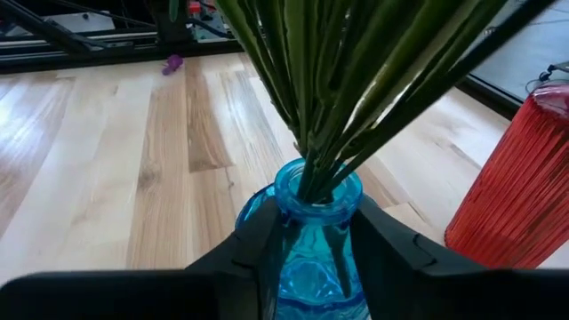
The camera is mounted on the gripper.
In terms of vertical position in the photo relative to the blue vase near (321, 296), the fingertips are further up.
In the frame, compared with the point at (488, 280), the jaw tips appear higher.
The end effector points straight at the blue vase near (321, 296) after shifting 0.0 cm to the right and 1.9 cm down.
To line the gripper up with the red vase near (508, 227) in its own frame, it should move 11.2 cm to the right and 3.3 cm down.
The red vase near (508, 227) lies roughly 12.3 cm from the fingertips.
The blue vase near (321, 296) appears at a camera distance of 9.4 cm.
